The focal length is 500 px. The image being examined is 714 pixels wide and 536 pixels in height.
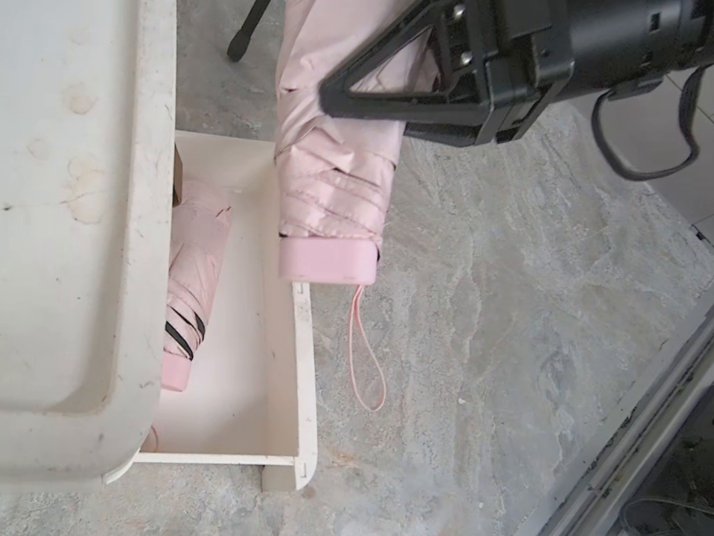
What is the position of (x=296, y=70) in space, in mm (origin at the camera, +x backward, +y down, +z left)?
(-301, -107, 38)

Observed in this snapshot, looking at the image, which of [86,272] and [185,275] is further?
[185,275]

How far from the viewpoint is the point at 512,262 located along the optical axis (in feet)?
1.94

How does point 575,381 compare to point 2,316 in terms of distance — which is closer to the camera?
point 2,316

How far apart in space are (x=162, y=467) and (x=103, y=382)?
0.820 ft

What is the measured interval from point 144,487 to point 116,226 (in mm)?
258

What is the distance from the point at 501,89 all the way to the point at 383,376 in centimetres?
26.8

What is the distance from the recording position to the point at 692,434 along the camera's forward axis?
22.83 inches

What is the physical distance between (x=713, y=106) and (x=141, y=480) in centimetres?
71.1

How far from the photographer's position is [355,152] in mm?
304

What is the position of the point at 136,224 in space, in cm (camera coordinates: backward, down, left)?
(-15.9, -1.4, 7.5)

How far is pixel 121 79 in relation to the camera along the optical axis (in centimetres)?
18.6

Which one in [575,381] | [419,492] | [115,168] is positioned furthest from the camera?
[575,381]

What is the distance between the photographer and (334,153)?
0.30m

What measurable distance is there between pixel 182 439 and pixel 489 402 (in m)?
0.29

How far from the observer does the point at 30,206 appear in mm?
152

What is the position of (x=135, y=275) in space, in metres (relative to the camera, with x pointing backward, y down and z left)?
(-0.152, 0.002, 0.073)

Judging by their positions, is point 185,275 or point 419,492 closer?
point 185,275

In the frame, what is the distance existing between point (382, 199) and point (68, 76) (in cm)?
18.5

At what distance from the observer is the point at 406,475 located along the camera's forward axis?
1.471 ft

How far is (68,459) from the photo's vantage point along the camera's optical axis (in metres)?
0.12

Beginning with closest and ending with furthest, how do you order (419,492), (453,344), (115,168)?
1. (115,168)
2. (419,492)
3. (453,344)

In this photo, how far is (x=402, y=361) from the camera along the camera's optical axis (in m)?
0.49
